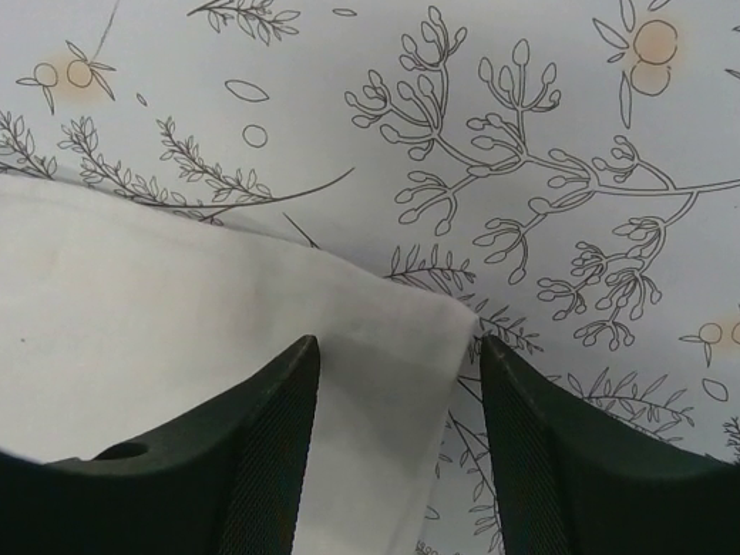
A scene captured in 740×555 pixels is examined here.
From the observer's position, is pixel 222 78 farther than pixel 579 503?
Yes

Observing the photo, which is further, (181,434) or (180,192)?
(180,192)

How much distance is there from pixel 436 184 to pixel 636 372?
7.6cm

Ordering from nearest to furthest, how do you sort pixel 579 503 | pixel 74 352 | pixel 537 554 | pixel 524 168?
pixel 579 503, pixel 537 554, pixel 524 168, pixel 74 352

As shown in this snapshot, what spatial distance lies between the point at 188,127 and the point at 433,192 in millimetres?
66

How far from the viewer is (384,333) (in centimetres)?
15.5

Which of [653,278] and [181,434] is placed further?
[653,278]

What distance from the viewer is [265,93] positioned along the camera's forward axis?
0.472ft

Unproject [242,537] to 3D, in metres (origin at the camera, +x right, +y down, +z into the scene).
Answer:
(-0.018, 0.037, 0.081)

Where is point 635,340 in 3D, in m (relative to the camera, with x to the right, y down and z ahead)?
(0.073, 0.017, 0.148)

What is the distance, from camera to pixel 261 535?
3.60 inches

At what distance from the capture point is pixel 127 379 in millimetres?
166

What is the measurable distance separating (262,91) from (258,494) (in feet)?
0.32

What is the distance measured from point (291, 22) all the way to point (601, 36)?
0.250ft

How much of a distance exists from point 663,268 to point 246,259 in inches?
4.39

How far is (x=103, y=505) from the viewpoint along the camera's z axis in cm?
4.8

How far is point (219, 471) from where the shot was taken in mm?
72

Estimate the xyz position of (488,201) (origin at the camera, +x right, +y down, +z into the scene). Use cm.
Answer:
(3.1, -2.0, 14.4)

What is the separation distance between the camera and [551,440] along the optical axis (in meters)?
0.08

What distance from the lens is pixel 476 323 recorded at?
15.2 cm

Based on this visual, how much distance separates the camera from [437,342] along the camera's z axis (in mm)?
154

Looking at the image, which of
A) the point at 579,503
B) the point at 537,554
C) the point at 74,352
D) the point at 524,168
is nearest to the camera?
the point at 579,503
